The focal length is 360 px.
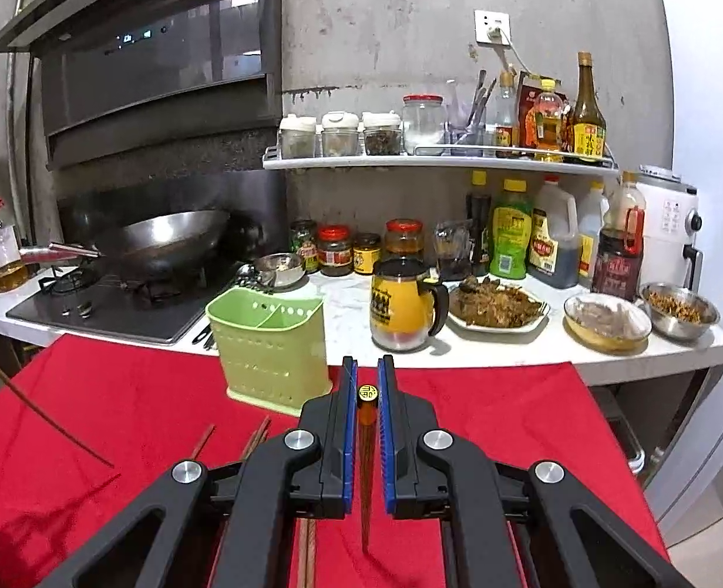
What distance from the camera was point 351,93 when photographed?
0.76 meters

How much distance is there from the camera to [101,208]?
0.94 metres

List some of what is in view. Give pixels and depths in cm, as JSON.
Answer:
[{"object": "yellow mug", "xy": [403, 307], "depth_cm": 53.0}, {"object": "white counter", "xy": [479, 343], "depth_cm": 58.4}, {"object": "green perforated utensil holder", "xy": [273, 346], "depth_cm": 40.2}]

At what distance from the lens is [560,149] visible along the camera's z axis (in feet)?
2.15

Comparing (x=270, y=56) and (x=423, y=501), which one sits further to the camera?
(x=270, y=56)

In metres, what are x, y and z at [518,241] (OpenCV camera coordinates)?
(0.366, -0.120, 0.785)

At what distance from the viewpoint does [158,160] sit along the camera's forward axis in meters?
0.86

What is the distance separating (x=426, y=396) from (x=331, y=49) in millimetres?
768

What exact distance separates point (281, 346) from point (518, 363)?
0.36m

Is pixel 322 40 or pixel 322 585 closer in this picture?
pixel 322 585

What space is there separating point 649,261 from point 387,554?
2.490 feet

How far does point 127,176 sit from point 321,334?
88.9 cm

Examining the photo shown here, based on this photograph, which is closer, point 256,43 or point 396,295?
point 396,295

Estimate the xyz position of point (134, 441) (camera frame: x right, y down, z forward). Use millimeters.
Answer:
(-292, 193, 372)

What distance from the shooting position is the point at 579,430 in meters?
0.37

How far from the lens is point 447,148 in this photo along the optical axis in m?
0.69

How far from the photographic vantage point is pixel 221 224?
2.487 ft

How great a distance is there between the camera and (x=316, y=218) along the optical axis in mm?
893
